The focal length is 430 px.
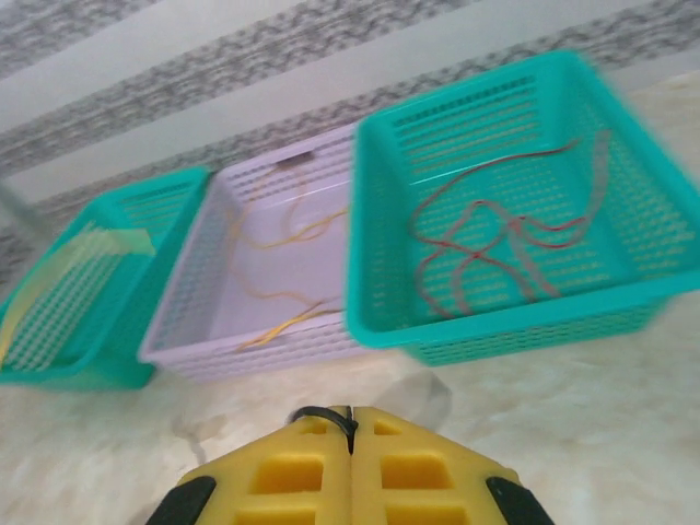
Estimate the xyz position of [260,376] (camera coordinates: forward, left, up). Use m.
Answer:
(0.469, 0.097, -0.119)

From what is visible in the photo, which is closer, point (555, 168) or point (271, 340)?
point (271, 340)

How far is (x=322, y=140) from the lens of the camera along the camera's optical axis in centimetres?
61.0

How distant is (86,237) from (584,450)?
0.740 metres

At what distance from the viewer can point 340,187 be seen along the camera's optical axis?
0.648 metres

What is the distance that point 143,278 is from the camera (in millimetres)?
501

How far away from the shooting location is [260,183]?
66.3 centimetres

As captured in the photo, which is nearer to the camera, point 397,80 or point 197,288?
point 197,288

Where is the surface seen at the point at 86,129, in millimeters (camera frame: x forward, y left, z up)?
(702, 434, 227)

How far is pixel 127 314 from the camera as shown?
0.479 m

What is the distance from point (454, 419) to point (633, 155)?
264mm

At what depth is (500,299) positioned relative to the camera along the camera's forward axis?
414 millimetres

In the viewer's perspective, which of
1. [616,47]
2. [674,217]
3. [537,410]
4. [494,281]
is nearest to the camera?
[674,217]

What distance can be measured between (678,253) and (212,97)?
600 mm

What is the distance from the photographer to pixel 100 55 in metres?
0.606

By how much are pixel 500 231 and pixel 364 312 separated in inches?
8.35

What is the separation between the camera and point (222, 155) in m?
0.709
